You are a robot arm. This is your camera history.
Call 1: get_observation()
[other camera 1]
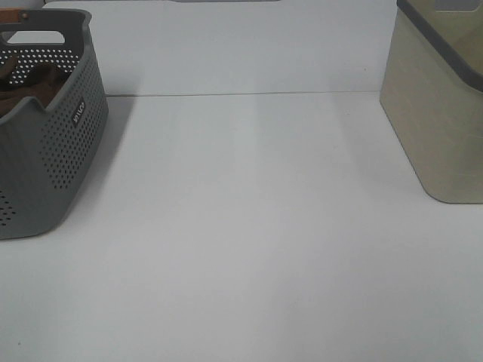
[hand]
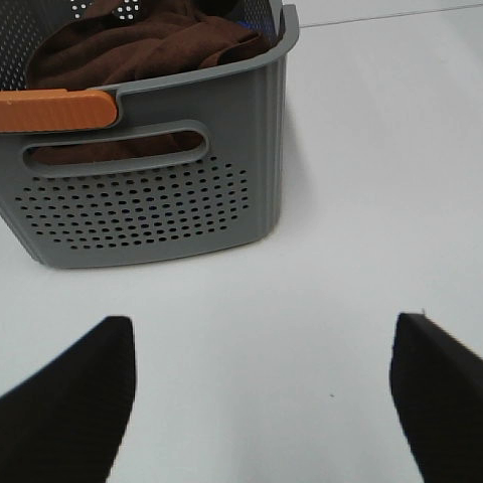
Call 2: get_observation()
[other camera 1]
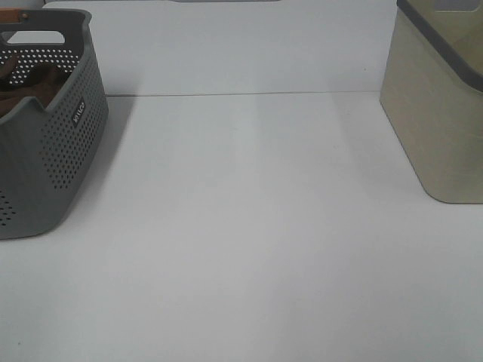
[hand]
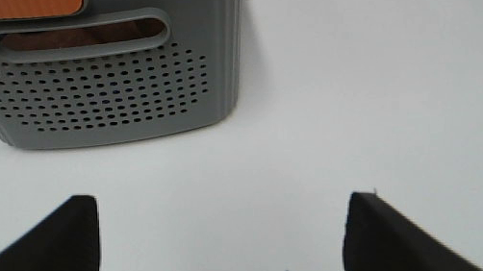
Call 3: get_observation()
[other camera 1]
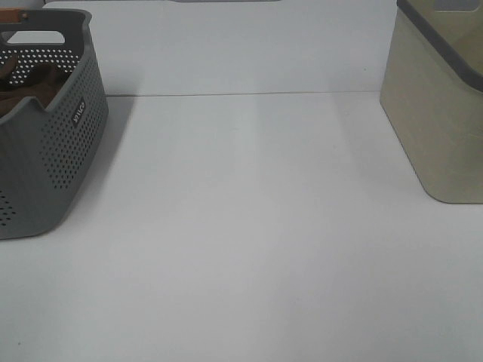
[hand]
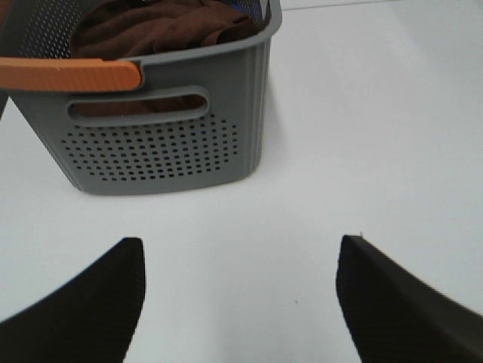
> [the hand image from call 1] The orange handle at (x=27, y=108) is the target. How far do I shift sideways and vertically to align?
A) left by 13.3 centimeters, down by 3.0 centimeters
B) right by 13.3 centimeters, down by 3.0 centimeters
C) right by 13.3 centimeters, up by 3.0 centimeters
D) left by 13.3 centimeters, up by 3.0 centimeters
D
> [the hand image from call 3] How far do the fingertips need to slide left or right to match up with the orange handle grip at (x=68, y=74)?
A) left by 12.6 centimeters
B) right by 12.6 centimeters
A
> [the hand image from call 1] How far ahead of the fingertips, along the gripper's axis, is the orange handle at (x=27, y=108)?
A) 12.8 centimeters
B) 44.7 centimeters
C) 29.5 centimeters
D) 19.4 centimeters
D
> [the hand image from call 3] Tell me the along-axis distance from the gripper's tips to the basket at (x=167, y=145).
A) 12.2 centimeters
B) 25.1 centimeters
B
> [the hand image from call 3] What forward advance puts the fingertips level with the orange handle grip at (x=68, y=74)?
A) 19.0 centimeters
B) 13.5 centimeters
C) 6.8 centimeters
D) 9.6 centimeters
A
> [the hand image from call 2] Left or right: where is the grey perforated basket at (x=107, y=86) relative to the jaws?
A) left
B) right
A
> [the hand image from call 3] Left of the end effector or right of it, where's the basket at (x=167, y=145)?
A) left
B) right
A
